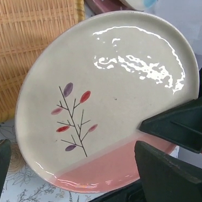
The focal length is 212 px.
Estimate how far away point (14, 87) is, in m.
0.230
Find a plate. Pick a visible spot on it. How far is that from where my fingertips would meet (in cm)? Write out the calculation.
Where the fingertips would meet: pixel (72, 145), depth ~ 14.9 cm
Plate: pixel (105, 91), depth ~ 21.1 cm
Forward = object depth - fingertip depth = 21.1 - 14.9 = 6.2 cm
Right of the fingertips ~ 3.3 cm
Down from the fingertips ~ -4.6 cm
Straight-line distance = sqrt(forward**2 + right**2 + down**2) = sqrt(6.2**2 + 3.3**2 + (-4.6)**2) = 8.4 cm
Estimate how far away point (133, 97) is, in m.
0.225
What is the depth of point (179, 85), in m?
0.232
